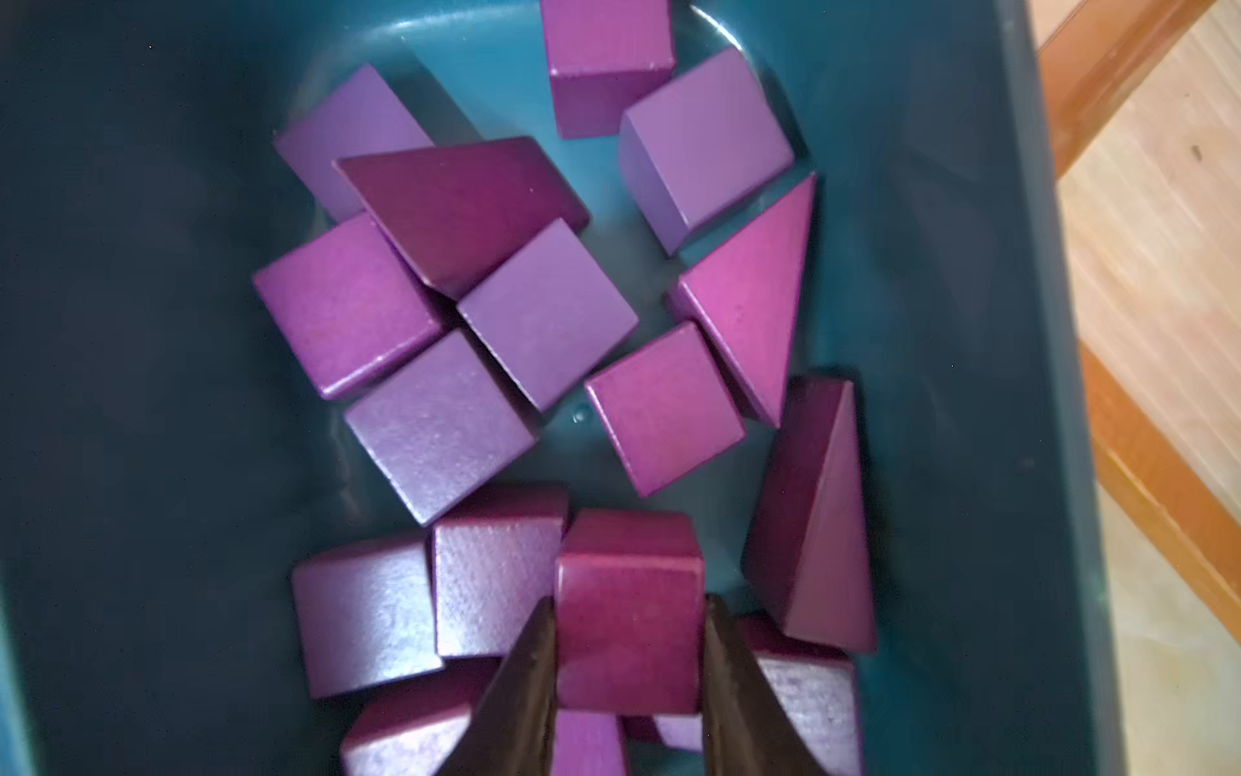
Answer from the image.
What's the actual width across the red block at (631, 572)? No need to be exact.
Approx. 1 inch.
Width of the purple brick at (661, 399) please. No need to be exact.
Approx. 1 inch.
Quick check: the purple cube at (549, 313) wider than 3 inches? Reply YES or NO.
NO.
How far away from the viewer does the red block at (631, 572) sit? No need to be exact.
Approx. 3 inches.
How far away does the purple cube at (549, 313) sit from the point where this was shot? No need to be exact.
Approx. 4 inches.
